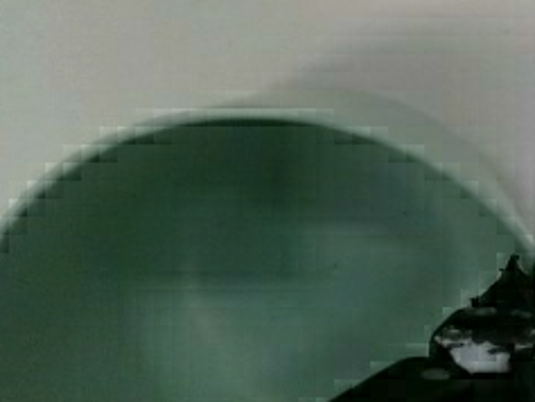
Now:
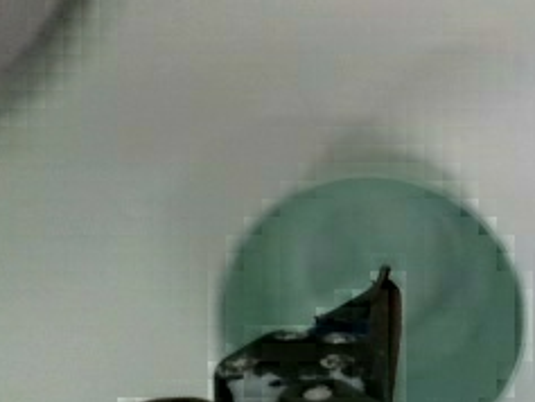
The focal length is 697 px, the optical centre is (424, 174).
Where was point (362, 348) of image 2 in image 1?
on the gripper
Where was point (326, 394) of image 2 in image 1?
on the gripper
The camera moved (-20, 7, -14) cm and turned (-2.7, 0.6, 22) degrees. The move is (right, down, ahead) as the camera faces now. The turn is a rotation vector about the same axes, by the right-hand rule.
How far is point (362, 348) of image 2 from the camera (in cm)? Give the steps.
In image 1: it moves with the camera, so can't triangulate
Depth ≈ 12.1 cm
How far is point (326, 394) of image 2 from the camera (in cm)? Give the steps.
In image 1: it moves with the camera, so can't triangulate
Depth ≈ 10.2 cm
